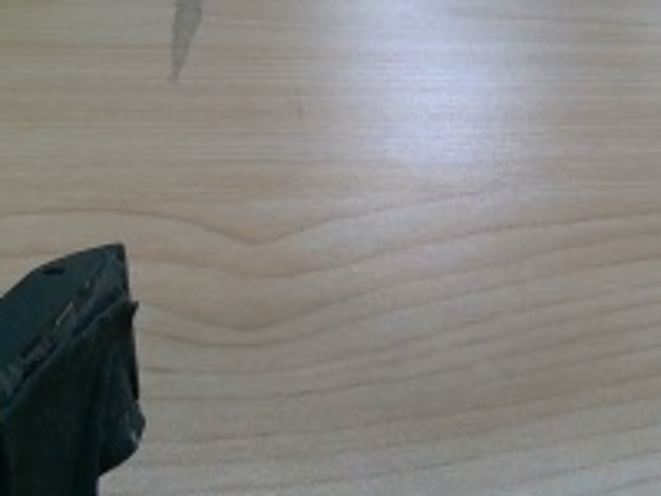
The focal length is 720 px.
The camera sees the surface at (272, 428) at a depth of 0.133 meters.
The estimated depth of the surface at (107, 114) from the camera is 0.198 meters.
The distance between the lens and the surface at (269, 67) is 0.218 meters.
